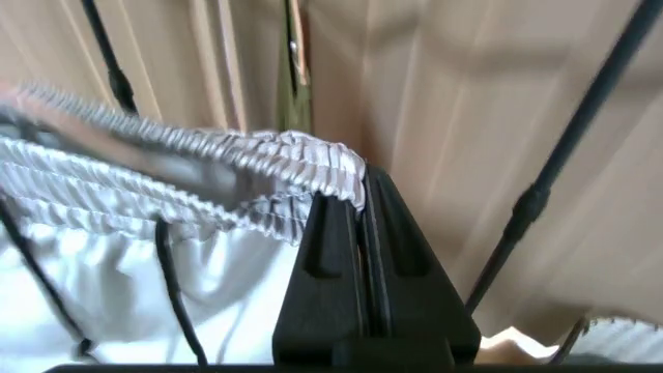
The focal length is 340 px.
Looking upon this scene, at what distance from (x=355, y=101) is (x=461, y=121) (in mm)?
185

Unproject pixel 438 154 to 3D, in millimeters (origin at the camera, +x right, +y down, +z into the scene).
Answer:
(202, -62, 624)

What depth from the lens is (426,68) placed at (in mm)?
520

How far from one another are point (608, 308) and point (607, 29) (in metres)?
0.656

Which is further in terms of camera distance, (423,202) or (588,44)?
(423,202)

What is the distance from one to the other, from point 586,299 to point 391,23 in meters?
0.774

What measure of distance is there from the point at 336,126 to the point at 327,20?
19.4cm

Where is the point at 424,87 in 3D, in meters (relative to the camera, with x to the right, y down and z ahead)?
(0.153, -0.163, 0.543)

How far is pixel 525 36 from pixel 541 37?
0.070 ft

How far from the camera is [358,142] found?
65.0cm

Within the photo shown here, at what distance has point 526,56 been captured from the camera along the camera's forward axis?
48.5 cm

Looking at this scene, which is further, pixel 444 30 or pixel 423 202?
pixel 423 202

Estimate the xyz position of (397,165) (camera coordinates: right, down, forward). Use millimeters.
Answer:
(135, -46, 675)

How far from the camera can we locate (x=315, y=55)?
1.788 ft

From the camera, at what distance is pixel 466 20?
0.458m

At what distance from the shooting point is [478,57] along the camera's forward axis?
0.493 meters

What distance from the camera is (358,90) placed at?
57.1 cm

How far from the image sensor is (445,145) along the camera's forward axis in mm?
610

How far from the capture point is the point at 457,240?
81.4 centimetres

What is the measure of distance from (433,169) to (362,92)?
20.9cm
